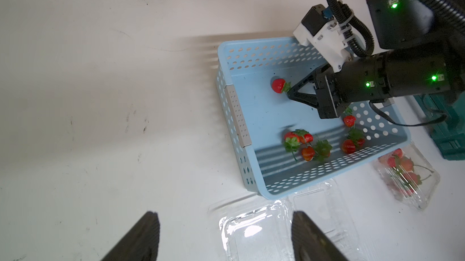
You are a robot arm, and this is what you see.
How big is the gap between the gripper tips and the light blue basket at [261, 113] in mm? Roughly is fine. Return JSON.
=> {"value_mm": 265}
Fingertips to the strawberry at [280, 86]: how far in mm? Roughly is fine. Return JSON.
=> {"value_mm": 306}
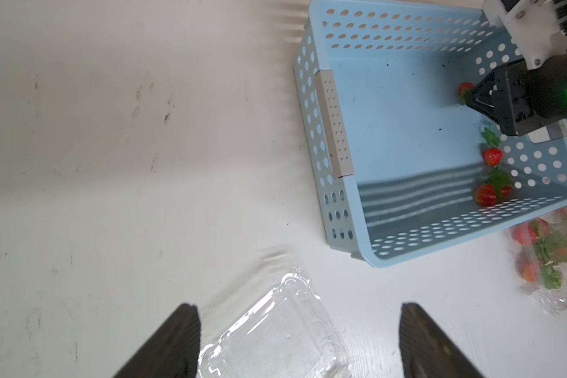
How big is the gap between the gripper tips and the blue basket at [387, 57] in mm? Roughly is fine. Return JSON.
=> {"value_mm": 331}
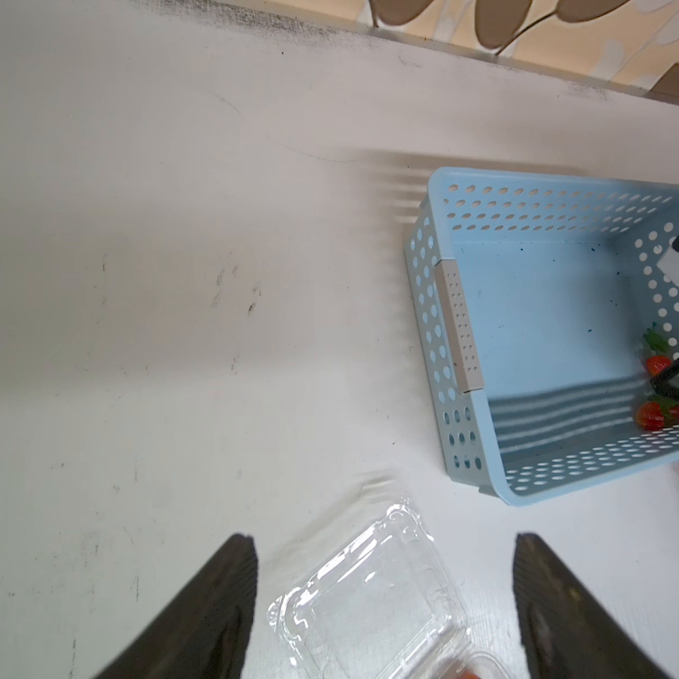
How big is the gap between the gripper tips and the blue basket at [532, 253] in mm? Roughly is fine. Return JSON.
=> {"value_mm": 343}
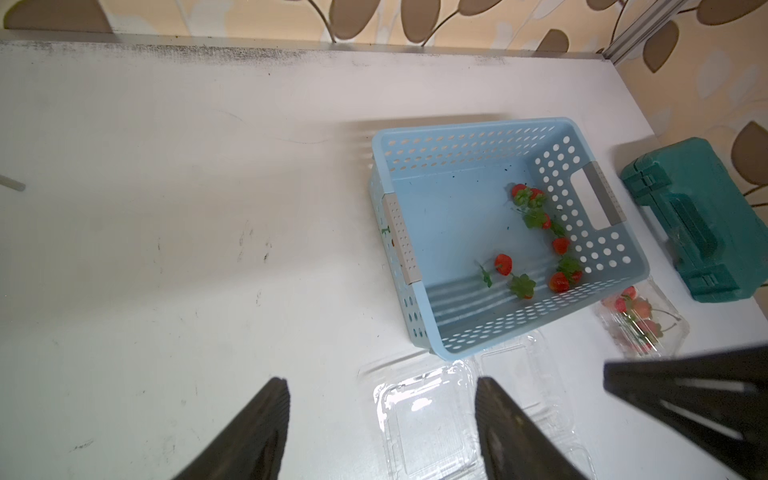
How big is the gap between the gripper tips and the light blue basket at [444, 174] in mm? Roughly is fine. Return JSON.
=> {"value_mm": 321}
